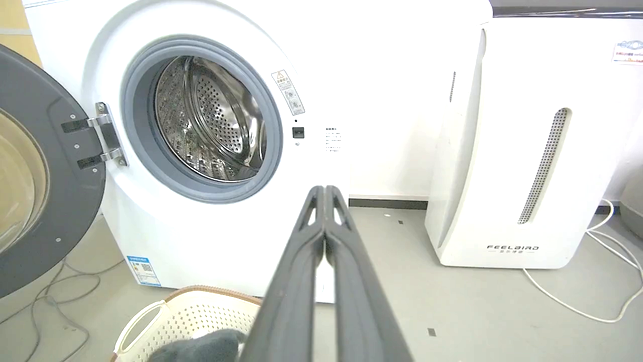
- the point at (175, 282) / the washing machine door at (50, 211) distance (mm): 344
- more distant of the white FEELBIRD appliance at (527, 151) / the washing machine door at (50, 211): white FEELBIRD appliance
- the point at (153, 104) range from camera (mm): 543
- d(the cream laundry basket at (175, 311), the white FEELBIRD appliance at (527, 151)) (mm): 876
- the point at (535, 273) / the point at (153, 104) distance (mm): 1140
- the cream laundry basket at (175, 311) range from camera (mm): 532
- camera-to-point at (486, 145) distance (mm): 569
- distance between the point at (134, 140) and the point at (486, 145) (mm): 787
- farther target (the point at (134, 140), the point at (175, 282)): point at (175, 282)
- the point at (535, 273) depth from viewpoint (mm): 723
